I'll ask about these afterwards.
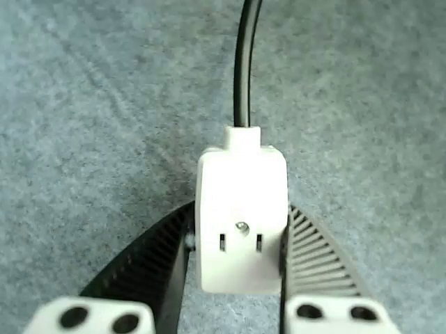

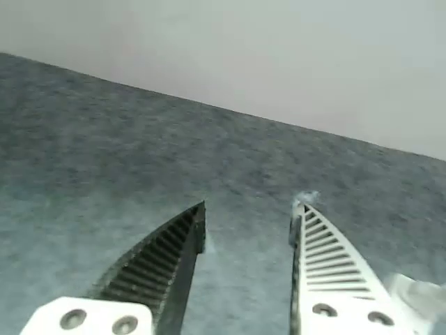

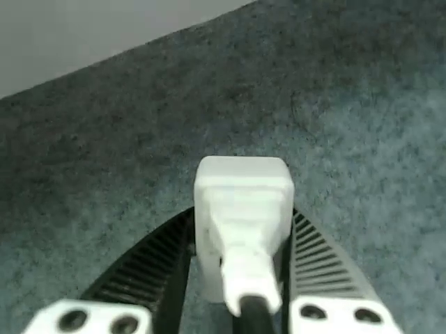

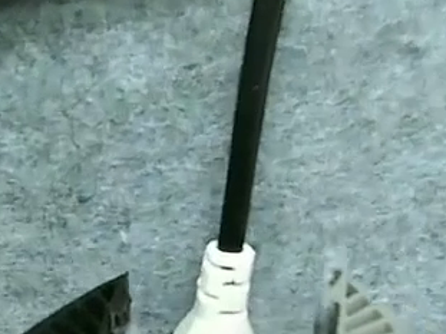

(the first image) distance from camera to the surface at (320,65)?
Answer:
14.5 cm
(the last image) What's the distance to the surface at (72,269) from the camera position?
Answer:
13.6 cm
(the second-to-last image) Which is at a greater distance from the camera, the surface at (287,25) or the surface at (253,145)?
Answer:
The surface at (287,25)
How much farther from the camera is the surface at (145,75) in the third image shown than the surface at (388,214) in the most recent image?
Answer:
8.0 cm
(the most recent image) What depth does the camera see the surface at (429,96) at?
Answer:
13.2 cm
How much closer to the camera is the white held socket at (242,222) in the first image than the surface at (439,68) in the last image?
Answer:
2.4 cm
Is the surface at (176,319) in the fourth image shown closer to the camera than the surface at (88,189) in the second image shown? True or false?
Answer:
True
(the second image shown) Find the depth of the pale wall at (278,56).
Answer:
22.5 cm
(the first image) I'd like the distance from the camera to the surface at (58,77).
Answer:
14.0 cm
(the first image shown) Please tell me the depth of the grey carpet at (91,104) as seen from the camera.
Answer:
14.3 cm
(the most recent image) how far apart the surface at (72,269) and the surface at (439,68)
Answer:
8.4 cm
